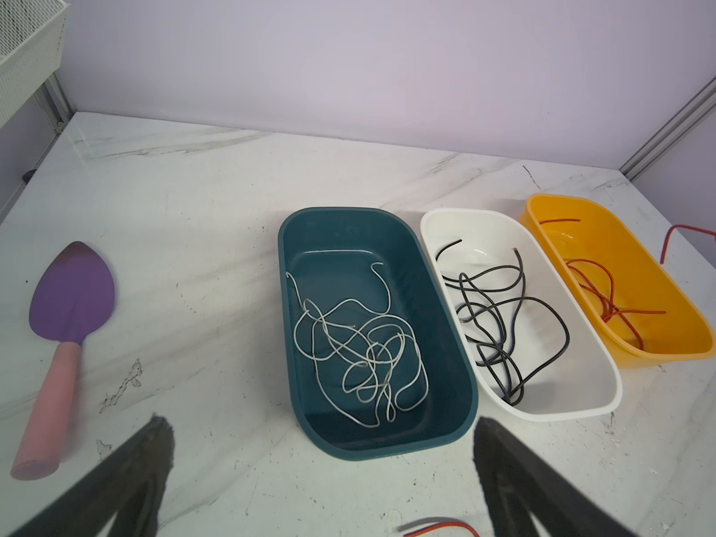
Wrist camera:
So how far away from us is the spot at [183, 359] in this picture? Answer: 28.0 cm
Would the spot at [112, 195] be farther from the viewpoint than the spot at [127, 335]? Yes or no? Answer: Yes
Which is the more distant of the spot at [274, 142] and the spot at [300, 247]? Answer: The spot at [274, 142]
